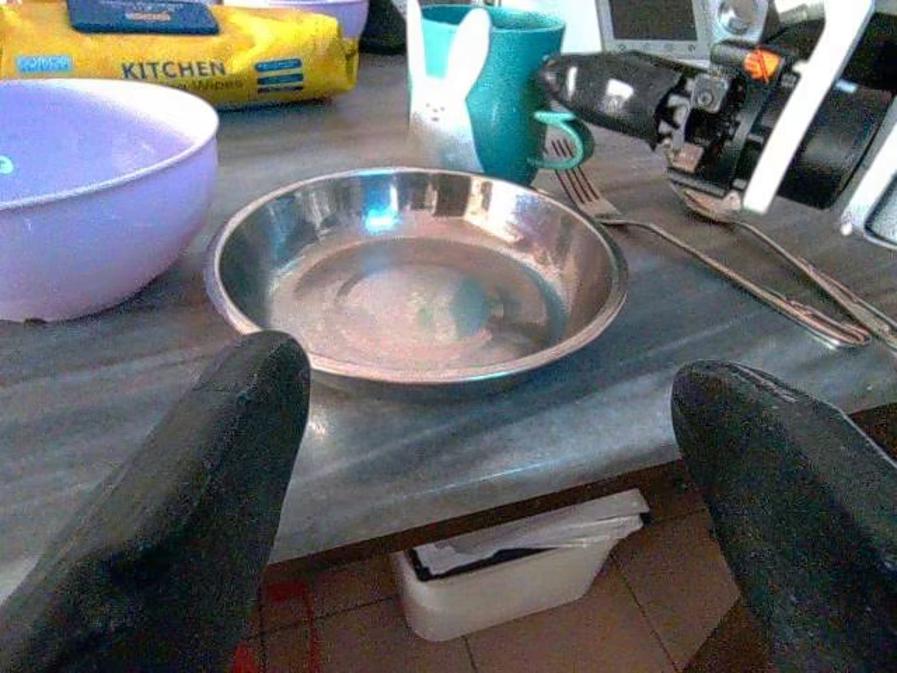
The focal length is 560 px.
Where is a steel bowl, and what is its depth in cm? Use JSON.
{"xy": [422, 268], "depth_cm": 25.1}
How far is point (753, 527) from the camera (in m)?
0.077
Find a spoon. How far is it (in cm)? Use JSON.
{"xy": [833, 286], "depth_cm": 25.9}
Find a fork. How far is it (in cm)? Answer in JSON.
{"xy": [721, 268], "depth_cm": 26.5}
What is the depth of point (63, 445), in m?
0.165
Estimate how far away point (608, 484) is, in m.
0.189
